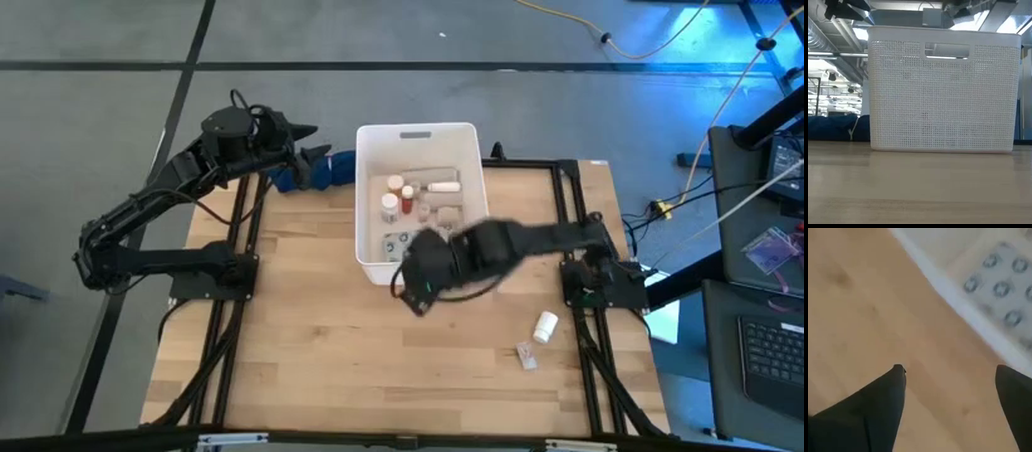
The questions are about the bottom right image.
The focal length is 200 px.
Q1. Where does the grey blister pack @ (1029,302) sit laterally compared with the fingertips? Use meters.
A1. right 0.13 meters

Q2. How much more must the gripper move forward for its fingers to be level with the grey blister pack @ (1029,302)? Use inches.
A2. roughly 8 inches

